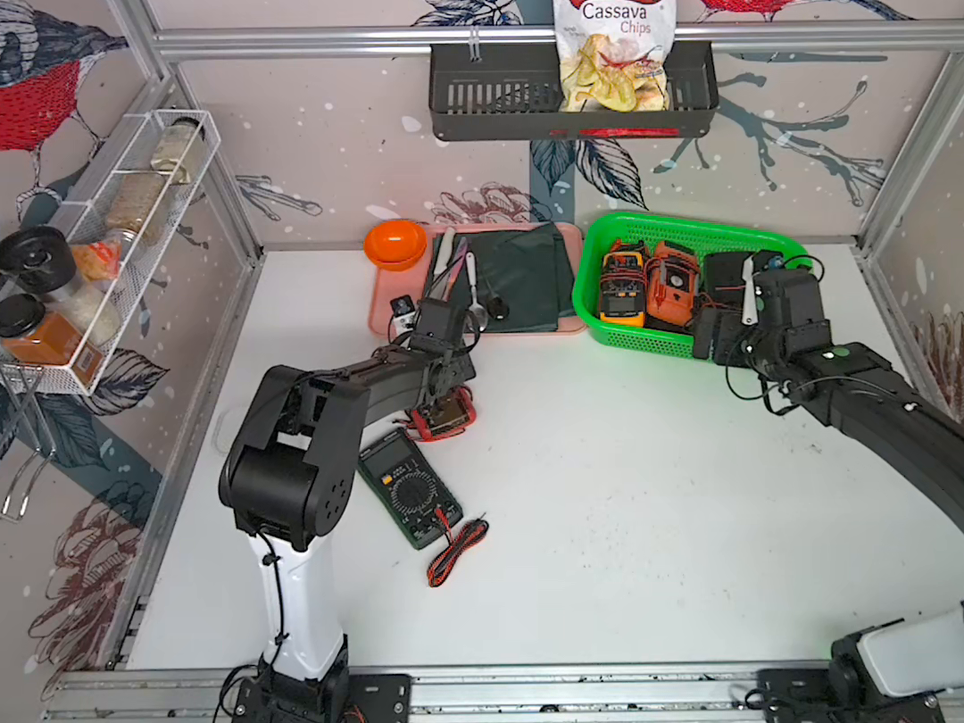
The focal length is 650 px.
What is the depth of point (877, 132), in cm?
112.5
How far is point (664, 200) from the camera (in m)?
1.22
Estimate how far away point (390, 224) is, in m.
1.21
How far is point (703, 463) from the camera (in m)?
0.95
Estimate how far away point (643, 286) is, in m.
1.06
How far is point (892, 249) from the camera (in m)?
1.22
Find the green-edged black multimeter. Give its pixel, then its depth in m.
(416, 499), 0.884 m
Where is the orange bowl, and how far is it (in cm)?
(391, 245), 117.2 cm
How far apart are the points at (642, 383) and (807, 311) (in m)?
0.41
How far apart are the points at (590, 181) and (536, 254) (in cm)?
16.9
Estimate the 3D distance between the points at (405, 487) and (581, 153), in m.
0.64
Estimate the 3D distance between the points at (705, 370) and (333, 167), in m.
0.73
